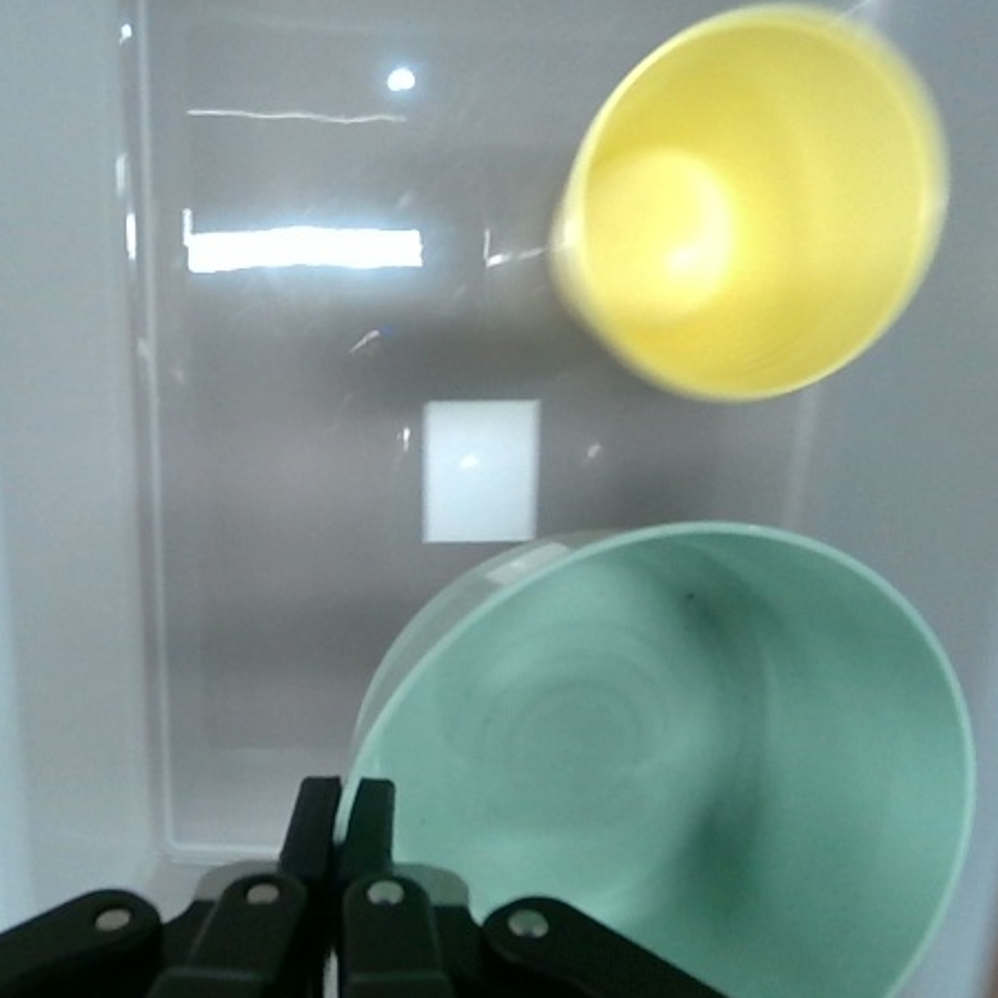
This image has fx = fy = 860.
the white label measured width - 3.7 centimeters.
lens-to-mint-green bowl distance - 19.7 centimeters.
camera depth of the yellow cup - 24.4 centimeters.
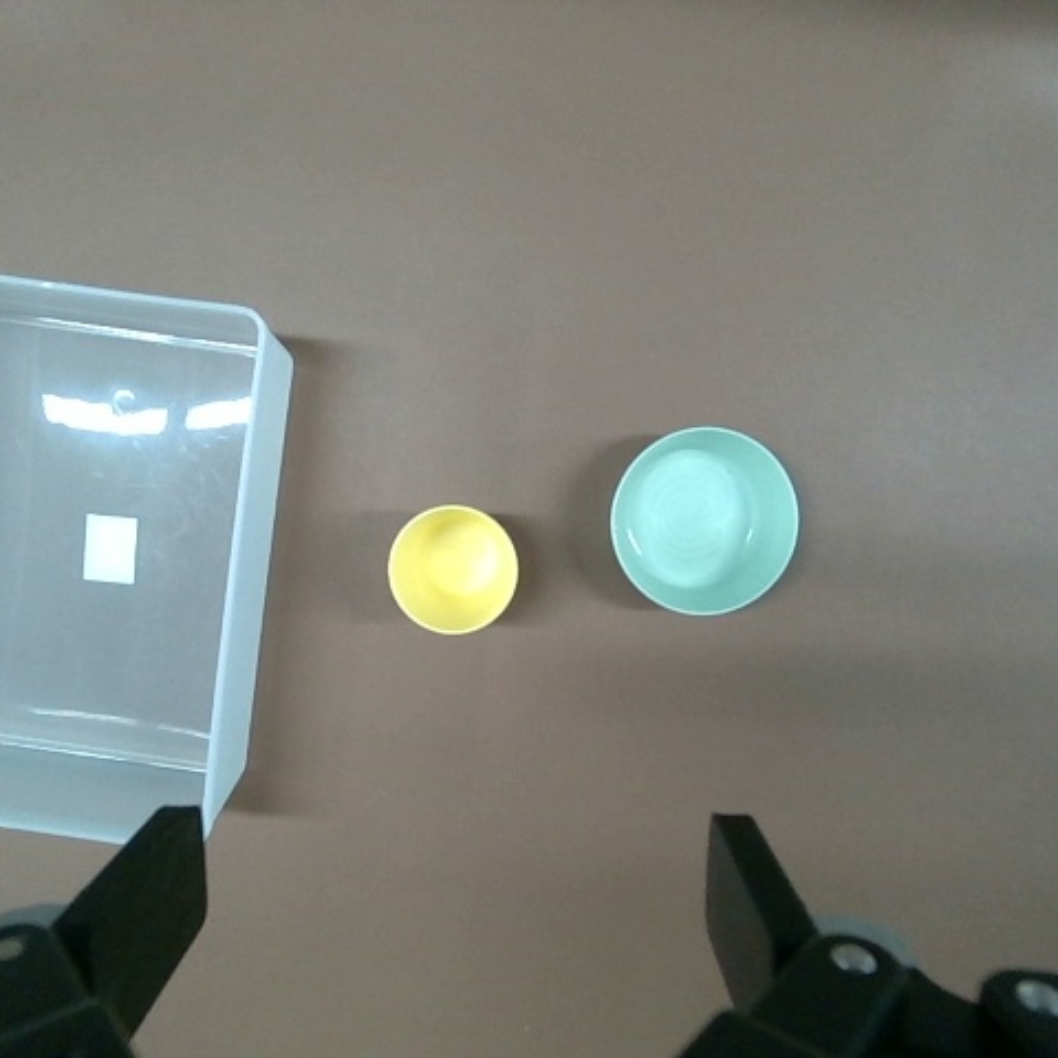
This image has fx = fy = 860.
the mint-green bowl measured width - 12.3 centimeters.
lens-to-mint-green bowl distance - 58.9 centimeters.
camera depth of the yellow cup - 58.8 centimeters.
